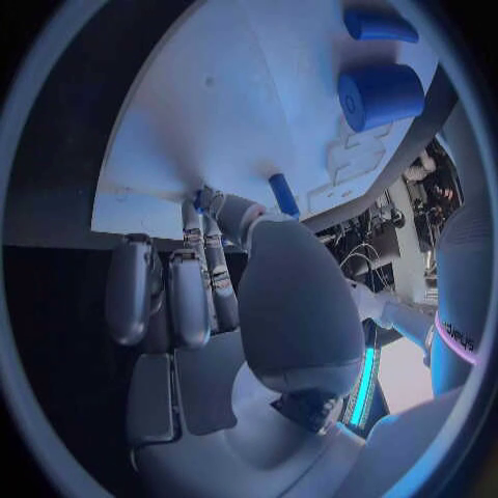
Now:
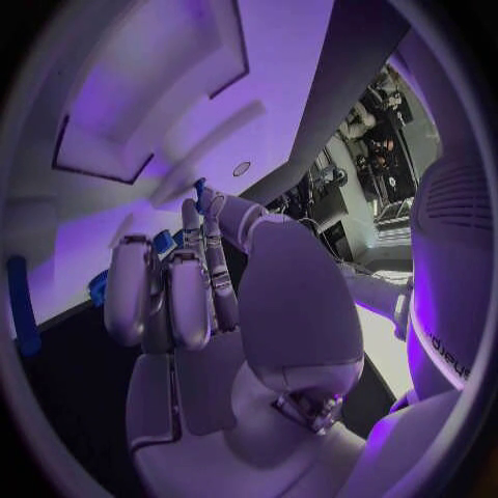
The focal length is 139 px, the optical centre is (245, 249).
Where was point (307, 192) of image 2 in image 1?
[367, 224]
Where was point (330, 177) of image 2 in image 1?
[387, 217]
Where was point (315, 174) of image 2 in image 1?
[374, 211]
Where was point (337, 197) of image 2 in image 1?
[392, 238]
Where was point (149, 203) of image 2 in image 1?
[309, 194]
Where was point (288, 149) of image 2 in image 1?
[367, 188]
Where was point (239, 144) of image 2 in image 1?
[352, 182]
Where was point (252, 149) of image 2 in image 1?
[354, 185]
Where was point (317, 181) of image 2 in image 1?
[376, 217]
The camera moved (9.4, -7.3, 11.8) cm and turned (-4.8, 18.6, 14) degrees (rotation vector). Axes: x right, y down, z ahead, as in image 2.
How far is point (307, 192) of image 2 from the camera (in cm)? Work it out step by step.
Match in image 1: (367, 224)
Lens distortion: too large to triangulate
Depth by eye ≈ 63.8 cm
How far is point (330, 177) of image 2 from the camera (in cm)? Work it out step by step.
Match in image 1: (387, 217)
Lens distortion: too large to triangulate
Depth by eye ≈ 134.0 cm
